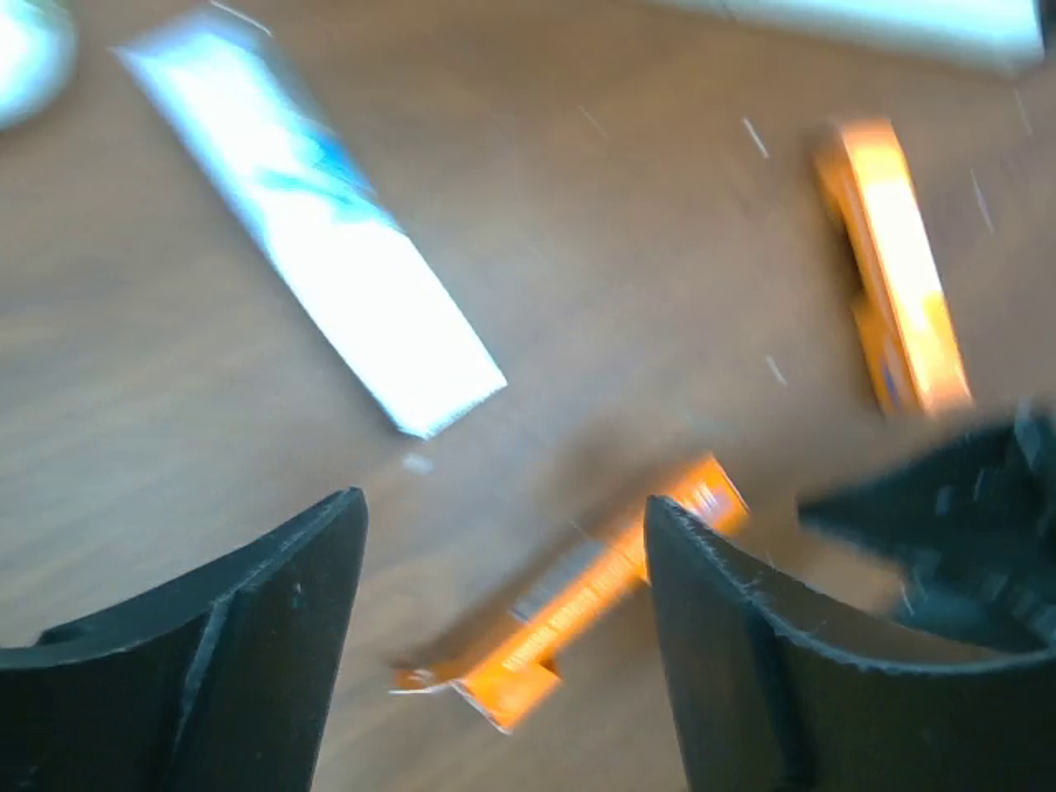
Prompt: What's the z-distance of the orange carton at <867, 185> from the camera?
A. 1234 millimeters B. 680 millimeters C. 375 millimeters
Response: C.

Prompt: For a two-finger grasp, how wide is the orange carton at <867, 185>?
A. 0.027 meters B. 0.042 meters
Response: B.

